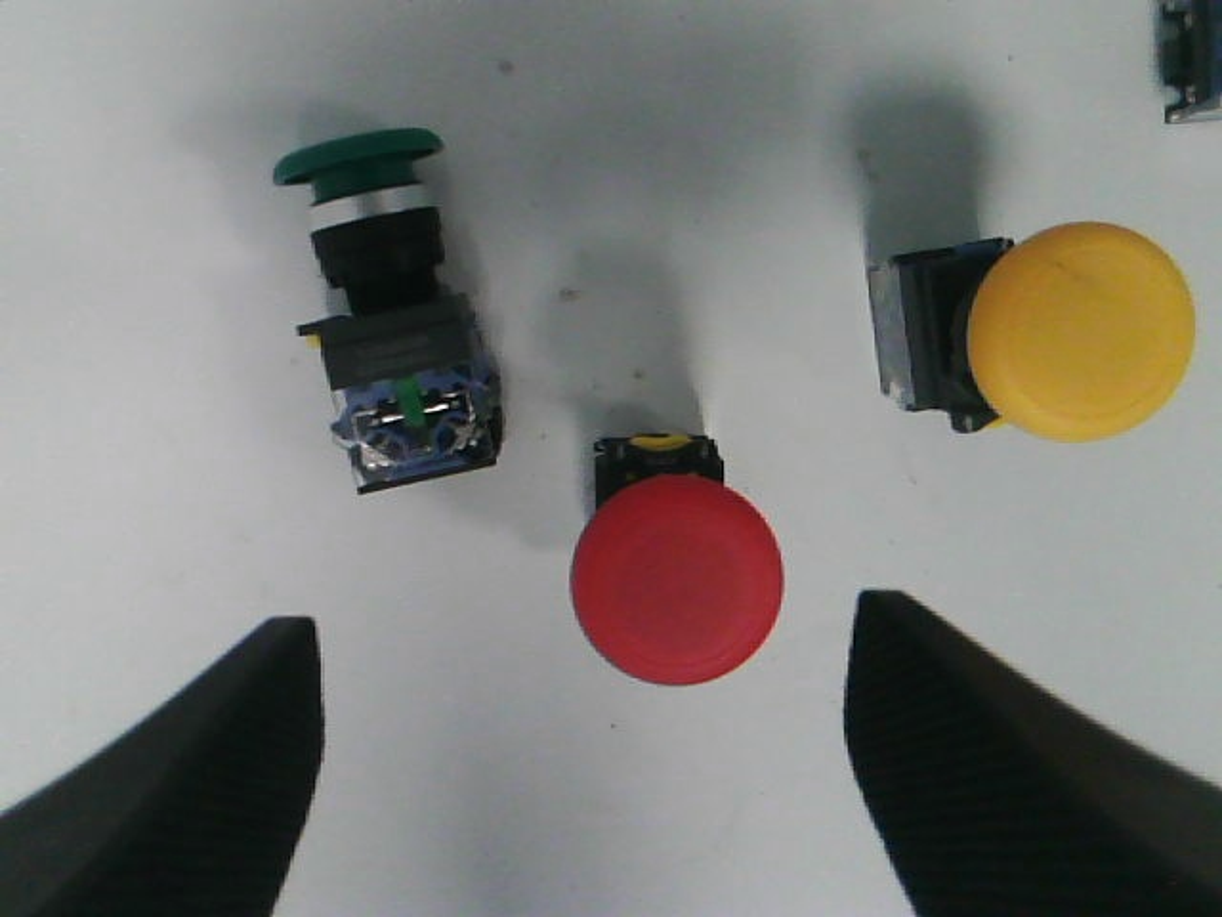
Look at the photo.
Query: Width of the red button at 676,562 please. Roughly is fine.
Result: Roughly 4 centimeters
